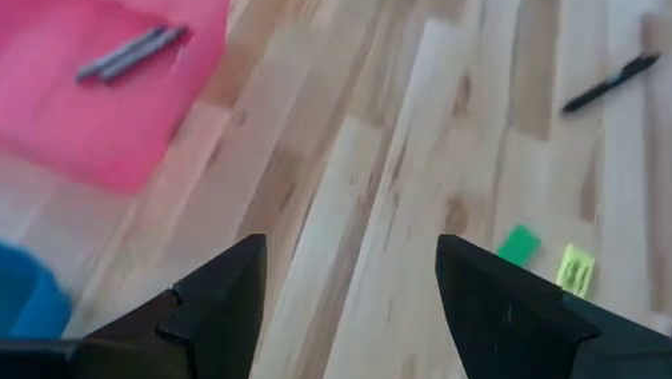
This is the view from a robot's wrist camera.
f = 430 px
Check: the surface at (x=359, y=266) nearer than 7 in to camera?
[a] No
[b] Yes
[a]
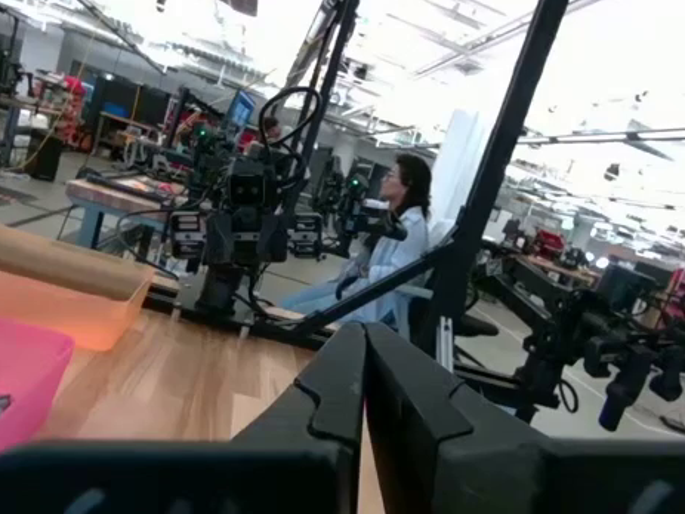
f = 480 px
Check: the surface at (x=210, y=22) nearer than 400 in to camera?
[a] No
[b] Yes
[b]
